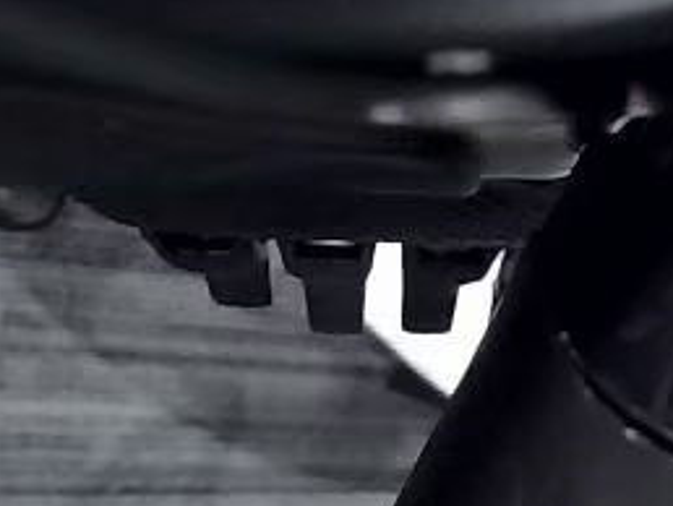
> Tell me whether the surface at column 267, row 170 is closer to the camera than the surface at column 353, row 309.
yes
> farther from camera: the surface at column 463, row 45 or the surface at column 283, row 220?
surface at column 283, row 220
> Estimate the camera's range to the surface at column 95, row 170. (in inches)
2.7
